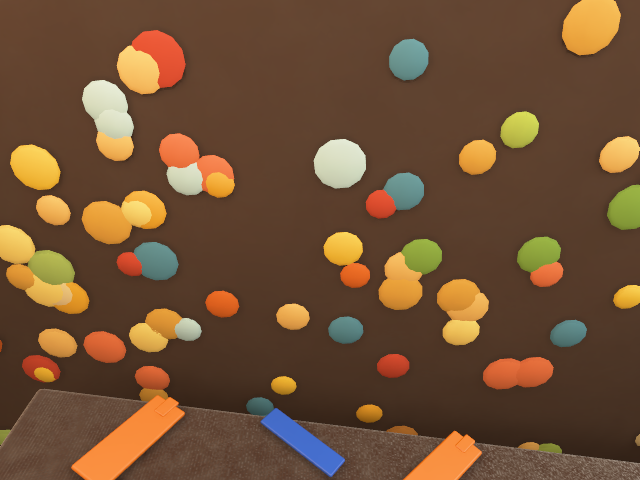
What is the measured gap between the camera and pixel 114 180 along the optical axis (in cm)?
110.7

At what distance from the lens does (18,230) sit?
3.834ft

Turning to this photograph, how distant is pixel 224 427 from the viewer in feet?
3.220

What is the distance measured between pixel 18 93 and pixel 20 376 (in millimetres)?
836

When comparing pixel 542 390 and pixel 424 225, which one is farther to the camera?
pixel 542 390

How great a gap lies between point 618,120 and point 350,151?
0.555 metres

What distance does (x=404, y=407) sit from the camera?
57.14 inches

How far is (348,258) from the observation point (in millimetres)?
1187

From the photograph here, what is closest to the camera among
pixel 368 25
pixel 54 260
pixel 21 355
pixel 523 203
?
pixel 368 25

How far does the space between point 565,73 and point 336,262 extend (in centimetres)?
62.7

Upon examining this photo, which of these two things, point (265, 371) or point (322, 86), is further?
point (265, 371)

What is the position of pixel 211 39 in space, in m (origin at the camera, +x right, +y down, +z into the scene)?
(-0.210, -0.388, 0.955)

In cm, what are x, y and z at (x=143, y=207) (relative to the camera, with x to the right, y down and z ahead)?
(-40.3, -7.4, 112.9)

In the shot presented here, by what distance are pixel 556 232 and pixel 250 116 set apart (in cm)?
74.7

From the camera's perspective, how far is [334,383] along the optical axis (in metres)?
1.408

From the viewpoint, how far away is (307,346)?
52.78 inches

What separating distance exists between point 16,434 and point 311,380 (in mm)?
732

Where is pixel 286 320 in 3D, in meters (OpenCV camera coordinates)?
(-0.087, 0.210, 1.286)

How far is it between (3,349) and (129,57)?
921mm

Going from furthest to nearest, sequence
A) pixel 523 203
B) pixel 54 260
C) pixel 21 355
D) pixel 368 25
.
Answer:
pixel 21 355 > pixel 54 260 > pixel 523 203 > pixel 368 25

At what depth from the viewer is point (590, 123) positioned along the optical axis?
102.3 cm

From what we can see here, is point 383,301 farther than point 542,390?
No

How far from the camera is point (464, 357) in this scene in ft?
4.428
